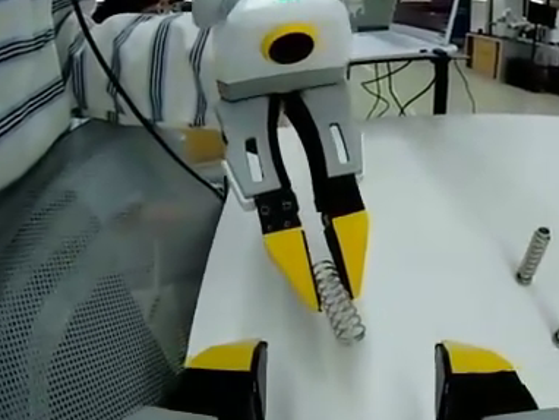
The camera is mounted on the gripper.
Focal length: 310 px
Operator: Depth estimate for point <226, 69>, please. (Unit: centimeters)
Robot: 14.5 centimetres
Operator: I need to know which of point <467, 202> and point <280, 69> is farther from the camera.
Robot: point <467, 202>
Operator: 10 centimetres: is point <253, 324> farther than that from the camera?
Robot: yes
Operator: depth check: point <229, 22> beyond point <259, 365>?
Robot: yes
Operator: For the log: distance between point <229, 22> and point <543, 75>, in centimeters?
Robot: 518.2 centimetres
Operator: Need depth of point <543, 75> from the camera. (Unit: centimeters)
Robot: 301.7 centimetres
